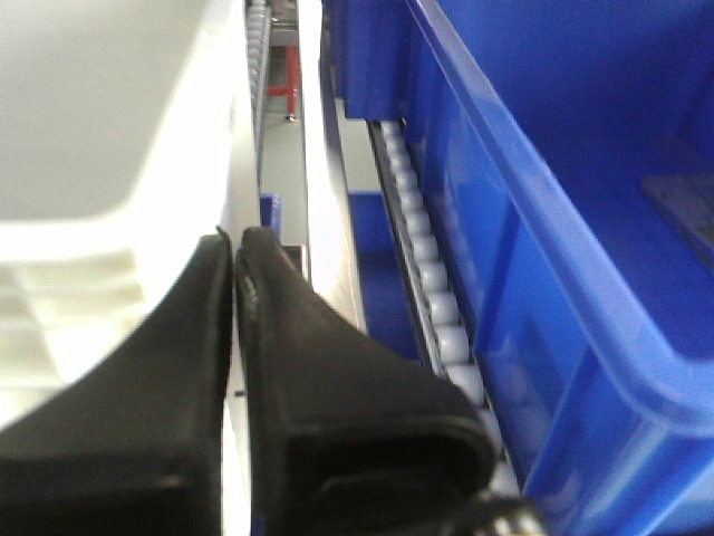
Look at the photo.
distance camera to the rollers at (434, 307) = 41.1 cm
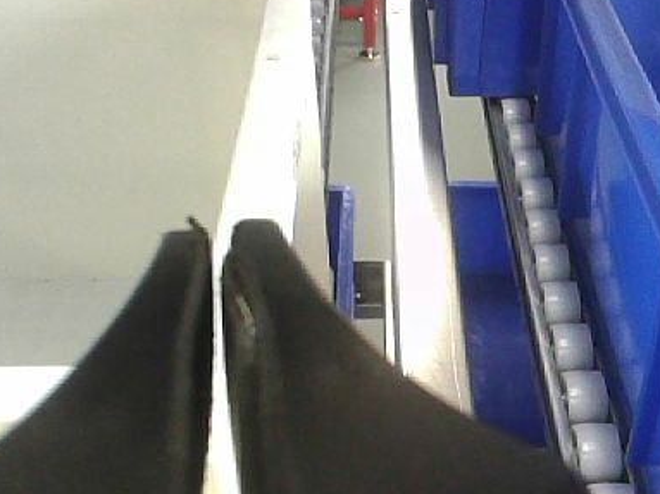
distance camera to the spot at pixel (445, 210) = 53.5 cm
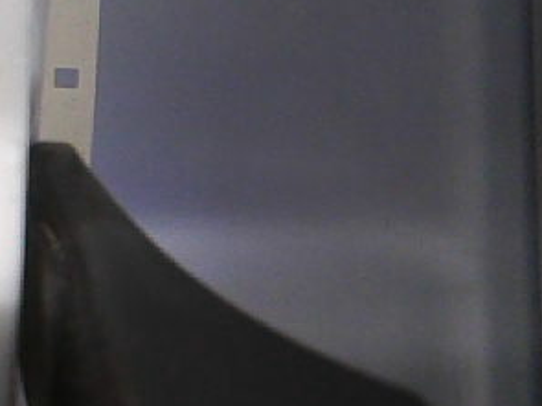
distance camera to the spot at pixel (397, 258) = 98.7 cm
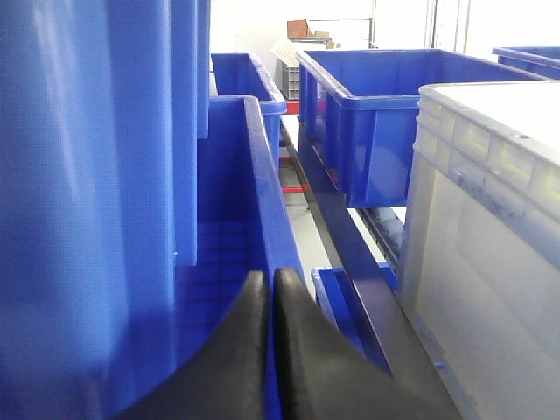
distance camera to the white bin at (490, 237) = 27.6 cm
